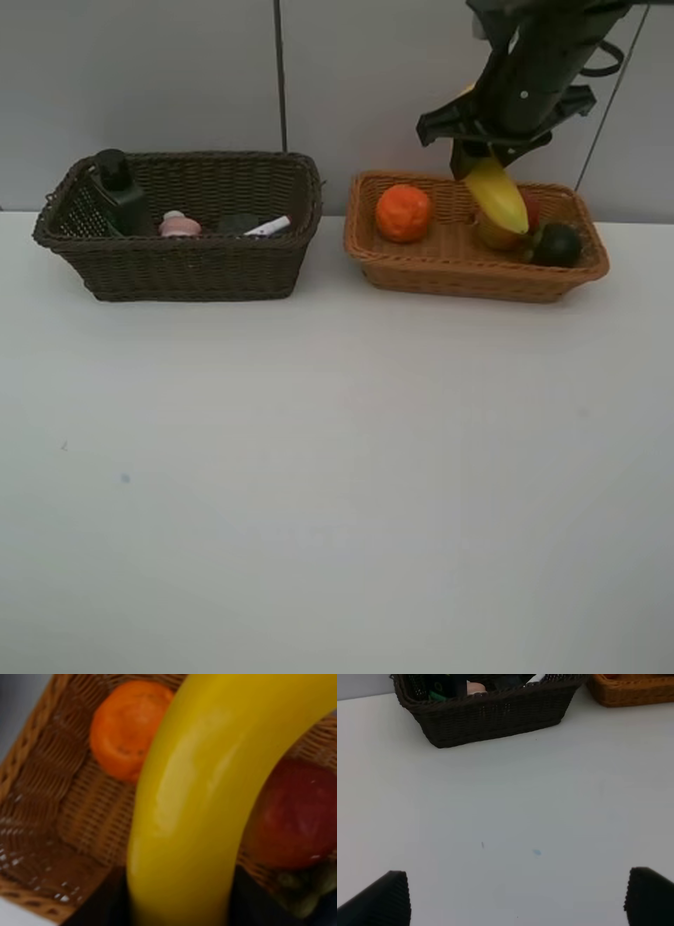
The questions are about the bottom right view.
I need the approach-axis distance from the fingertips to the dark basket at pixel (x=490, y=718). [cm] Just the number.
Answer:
37.6
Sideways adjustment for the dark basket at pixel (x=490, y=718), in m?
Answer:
left 0.027
